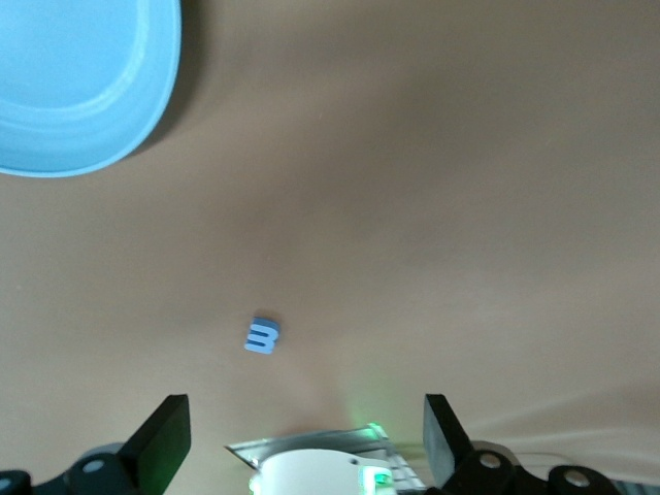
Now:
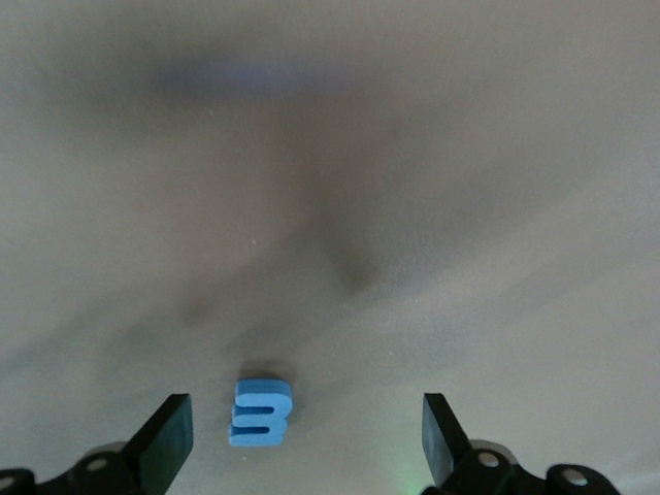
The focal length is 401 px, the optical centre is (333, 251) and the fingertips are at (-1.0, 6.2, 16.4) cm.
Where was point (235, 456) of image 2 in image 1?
[246, 354]
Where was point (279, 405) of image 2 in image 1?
[271, 334]
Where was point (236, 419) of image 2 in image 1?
[249, 335]
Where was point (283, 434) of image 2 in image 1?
[271, 349]
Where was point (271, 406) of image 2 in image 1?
[268, 333]
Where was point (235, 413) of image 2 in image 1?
[249, 332]
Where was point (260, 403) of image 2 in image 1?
[262, 331]
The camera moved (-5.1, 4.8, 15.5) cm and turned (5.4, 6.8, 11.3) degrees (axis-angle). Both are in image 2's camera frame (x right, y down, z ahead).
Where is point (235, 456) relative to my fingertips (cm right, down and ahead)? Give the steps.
In image 1: (246, 354)
Lens distortion: small
Corrected for the turn = (246, 354) rotated by (-5.4, -6.8, -11.3) degrees = (219, 420)
Parallax in y = 420 - 456 = -36 px
Pixels from centre = 420 - 251 = 169 px
Depth = (focal length × move down - pixels from centre × move ahead) / parallax = (401 × 4.8 - 169 × 15.5) / (-36) = (1924.8 - 2619.5) / (-36) = -694.7 / (-36) = 19.3 cm
Right of the camera = (x - centre x) × depth / focal length = (235 - 333) × 19.3 / 401 = -4.7 cm
Down from the camera = (y - centre y) × depth / focal length = (456 - 251) × 19.3 / 401 = 9.9 cm
Offset = (right, down, depth) - fingertips = (-4.7, 9.9, 19.3) - (-1.0, 6.2, 16.4) = (-3.7, 3.7, 2.9) cm
Is that point where the fingertips would close? no
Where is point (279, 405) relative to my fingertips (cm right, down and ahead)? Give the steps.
In image 1: (271, 334)
Lens distortion: small
Corrected for the turn = (271, 334) rotated by (-5.4, -6.8, -11.3) degrees = (242, 393)
Parallax in x = 242 - 279 = -37 px
Pixels from centre = 242 - 333 = -91 px
Depth = (focal length × move right - pixels from centre × move ahead) / parallax = (401 × (-5.1) - (-91) × 15.5) / (-37) = (-2045.1 - (-1410.5)) / (-37) = -634.6 / (-37) = 17.2 cm
Right of the camera = (x - centre x) × depth / focal length = (279 - 333) × 17.2 / 401 = -2.3 cm
Down from the camera = (y - centre y) × depth / focal length = (405 - 251) × 17.2 / 401 = 6.6 cm
Offset = (right, down, depth) - fingertips = (-2.3, 6.6, 17.2) - (-1.0, 6.2, 16.4) = (-1.3, 0.4, 0.8) cm
Is that point where the fingertips would close? maybe
